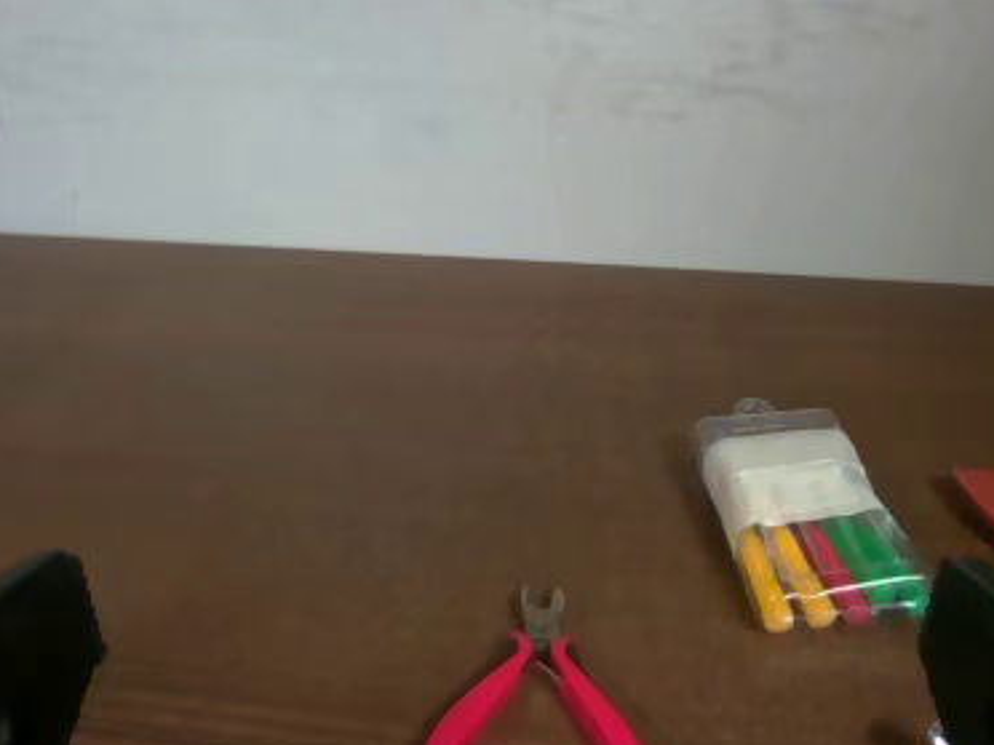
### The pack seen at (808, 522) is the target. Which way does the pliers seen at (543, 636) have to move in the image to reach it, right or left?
right

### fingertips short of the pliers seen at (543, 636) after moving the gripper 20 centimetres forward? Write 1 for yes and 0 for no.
0

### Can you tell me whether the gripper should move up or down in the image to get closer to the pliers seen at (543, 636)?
down

